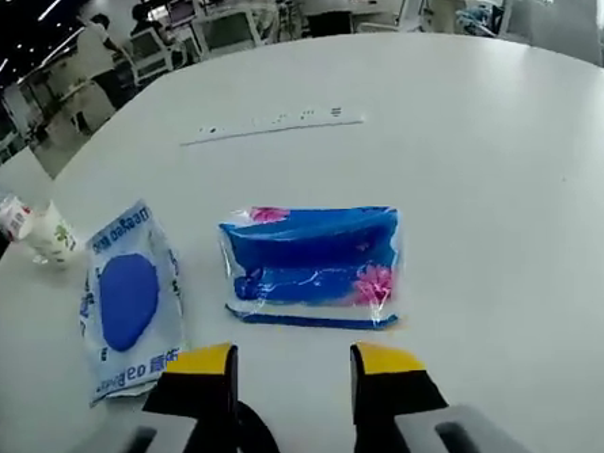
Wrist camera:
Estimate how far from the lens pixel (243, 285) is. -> About 21.8 cm
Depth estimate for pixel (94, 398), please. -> About 15.7 cm
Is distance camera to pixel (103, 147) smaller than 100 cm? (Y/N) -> Y
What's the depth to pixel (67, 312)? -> About 24.5 cm
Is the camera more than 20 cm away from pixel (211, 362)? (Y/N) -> N
